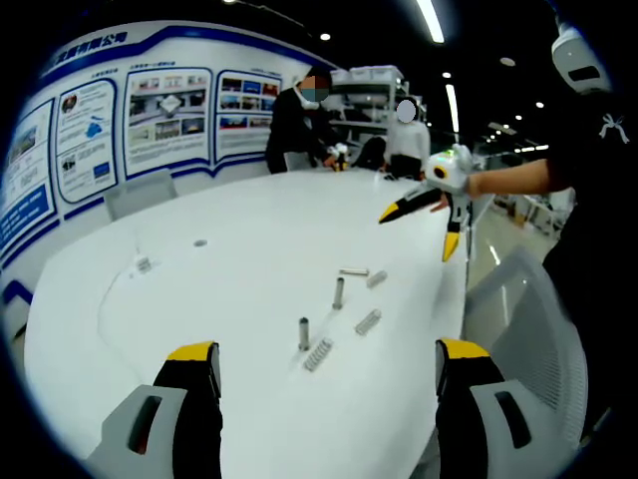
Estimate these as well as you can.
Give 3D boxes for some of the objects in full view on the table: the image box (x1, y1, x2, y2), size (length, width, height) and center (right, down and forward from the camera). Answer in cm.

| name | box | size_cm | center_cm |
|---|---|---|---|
| metal pin | [298, 317, 310, 351] | [1.0, 0.8, 5.8] | [-1.9, 12.4, 24.8] |

